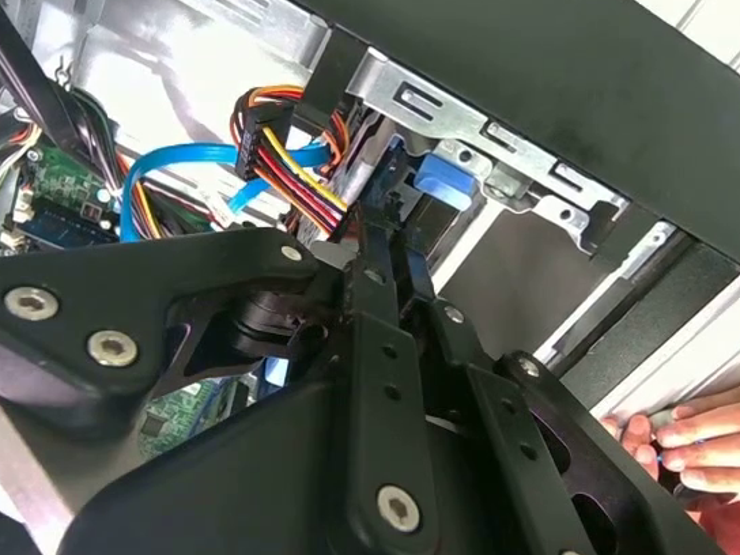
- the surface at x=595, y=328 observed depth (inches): 6.7
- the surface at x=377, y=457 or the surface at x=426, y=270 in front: surface at x=377, y=457
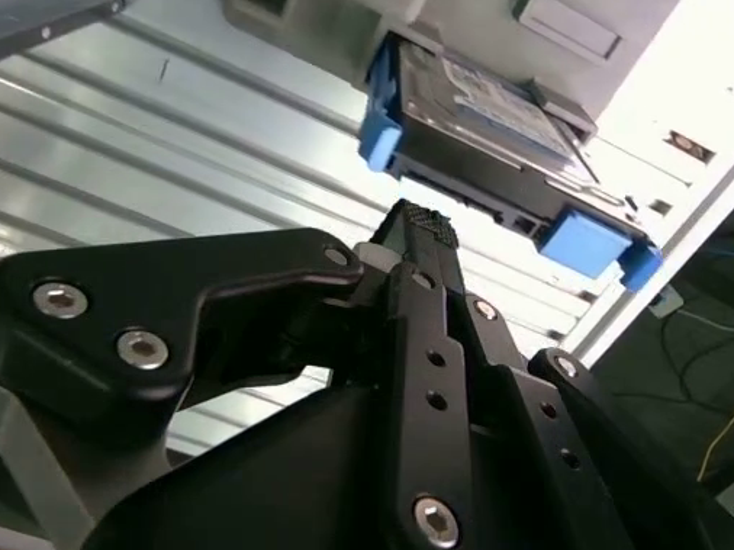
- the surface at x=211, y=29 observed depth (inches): 12.6
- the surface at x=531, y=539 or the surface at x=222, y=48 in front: surface at x=531, y=539
